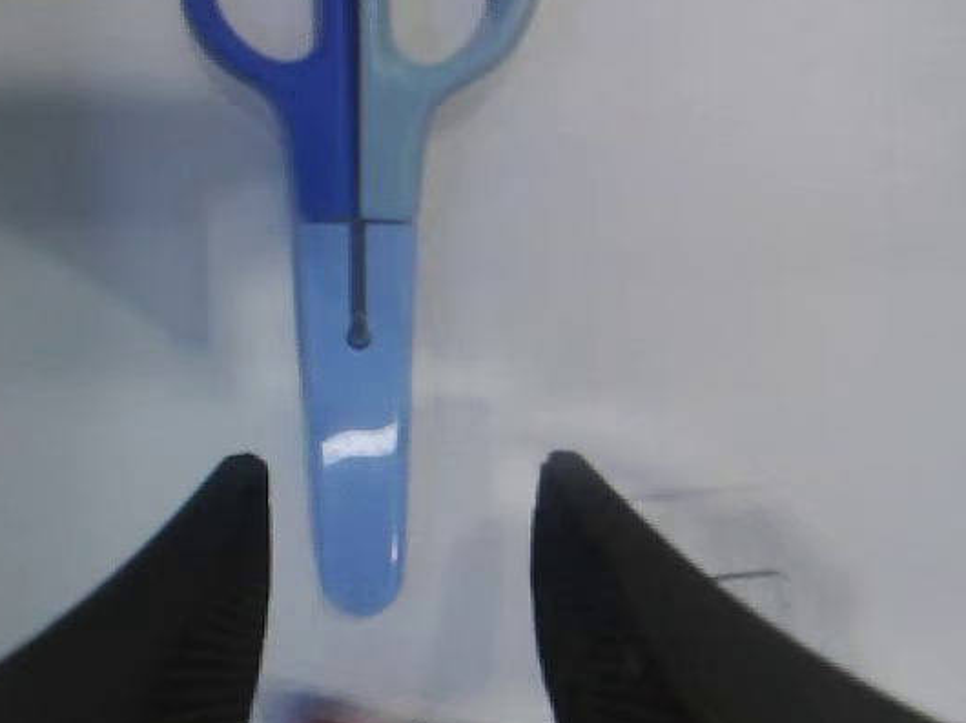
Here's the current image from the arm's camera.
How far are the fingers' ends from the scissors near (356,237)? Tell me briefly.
The gap from the gripper tips to the scissors near (356,237) is around 4.3cm.
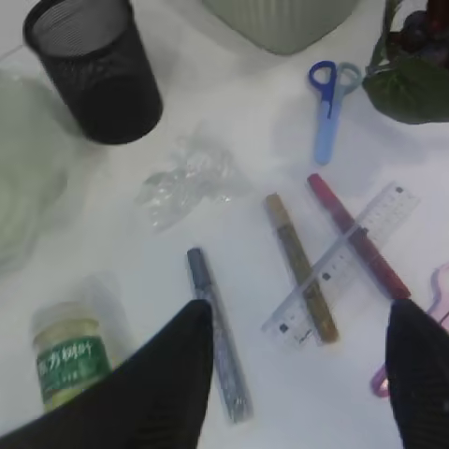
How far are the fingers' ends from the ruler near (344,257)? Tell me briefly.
The gap from the gripper tips to the ruler near (344,257) is around 24.9cm.
